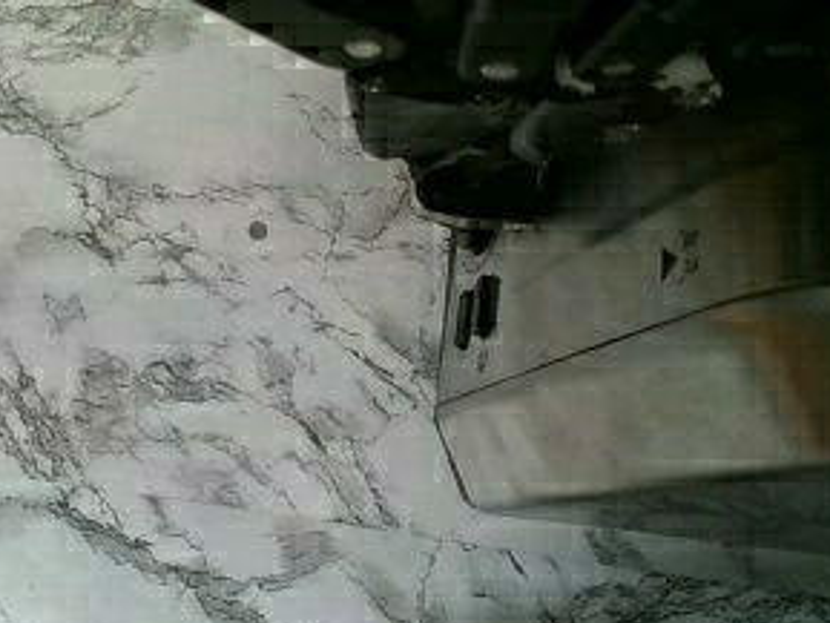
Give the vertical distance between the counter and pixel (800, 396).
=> It's 15.5 centimetres up.
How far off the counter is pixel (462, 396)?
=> Its height is 4.7 centimetres.
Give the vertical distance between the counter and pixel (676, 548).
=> It's 0.0 centimetres up.
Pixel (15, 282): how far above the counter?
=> Its height is 0.0 centimetres.
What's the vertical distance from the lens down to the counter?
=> The camera is at 26.8 centimetres.
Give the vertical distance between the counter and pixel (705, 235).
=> It's 14.8 centimetres up.
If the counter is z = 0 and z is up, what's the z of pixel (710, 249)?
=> It's 14.9 centimetres up.
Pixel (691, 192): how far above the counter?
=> It's 14.4 centimetres up.
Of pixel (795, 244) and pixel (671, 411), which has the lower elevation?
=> Pixel (671, 411) is lower.
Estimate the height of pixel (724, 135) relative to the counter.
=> It's 15.0 centimetres up.
